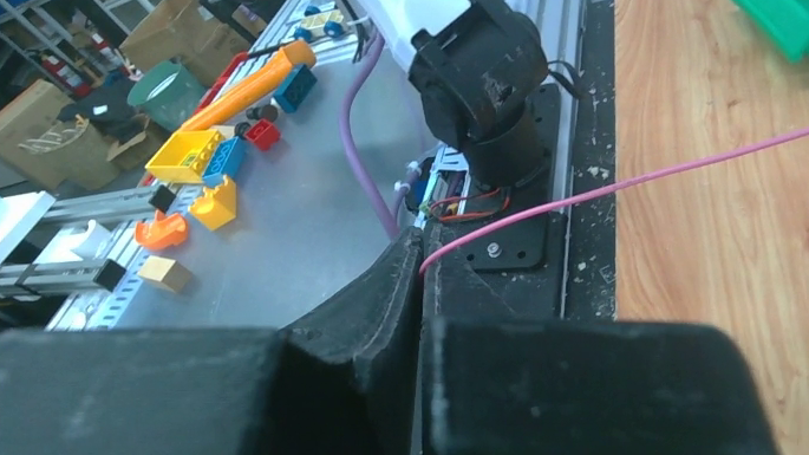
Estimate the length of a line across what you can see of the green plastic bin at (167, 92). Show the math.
Real size ~ 30.4 cm
Edges: (151, 116), (184, 68)
Size in pixels = sqrt((184 - 151)**2 + (116 - 68)**2) = 58 px
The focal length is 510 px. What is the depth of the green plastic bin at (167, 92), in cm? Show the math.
Distance = focal length * real size / size in pixels = 510 * 30.4 / 58 = 267.3 cm
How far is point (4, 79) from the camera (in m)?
3.35
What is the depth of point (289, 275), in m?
0.46
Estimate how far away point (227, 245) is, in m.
0.53
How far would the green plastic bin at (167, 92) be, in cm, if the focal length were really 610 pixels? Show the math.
Distance = focal length * real size / size in pixels = 610 * 30.4 / 58 = 319.7 cm
